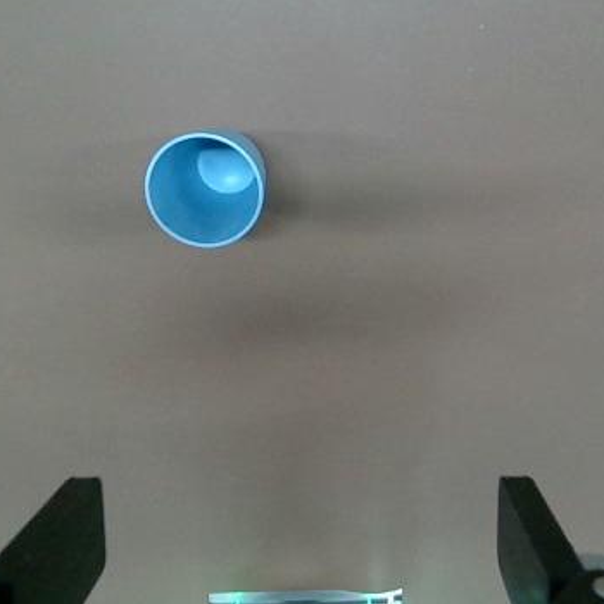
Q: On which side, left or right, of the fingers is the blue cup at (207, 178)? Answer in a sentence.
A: Relative to the gripper, the blue cup at (207, 178) is on the left.
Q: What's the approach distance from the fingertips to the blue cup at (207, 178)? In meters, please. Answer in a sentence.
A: Projected onto the approach axis, the distance from the fingertips to the blue cup at (207, 178) comes to 0.389 meters.
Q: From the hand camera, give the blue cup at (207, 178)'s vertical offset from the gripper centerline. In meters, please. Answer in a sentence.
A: In tool coordinates, the vertical delta from the gripper's pointing axis to the blue cup at (207, 178) is 0.077 meters up.
